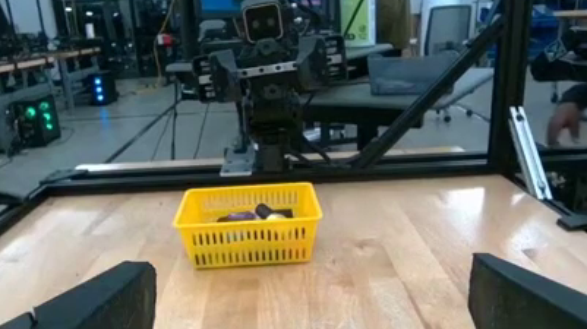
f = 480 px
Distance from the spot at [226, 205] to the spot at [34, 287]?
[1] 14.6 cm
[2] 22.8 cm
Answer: [2] 22.8 cm
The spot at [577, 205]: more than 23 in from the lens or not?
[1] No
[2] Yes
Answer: [2] Yes
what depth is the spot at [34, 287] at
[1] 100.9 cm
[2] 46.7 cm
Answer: [2] 46.7 cm
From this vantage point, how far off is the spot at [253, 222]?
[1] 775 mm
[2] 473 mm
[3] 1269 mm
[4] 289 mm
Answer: [2] 473 mm
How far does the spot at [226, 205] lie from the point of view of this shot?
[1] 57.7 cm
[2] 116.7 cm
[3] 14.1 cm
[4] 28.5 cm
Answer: [1] 57.7 cm
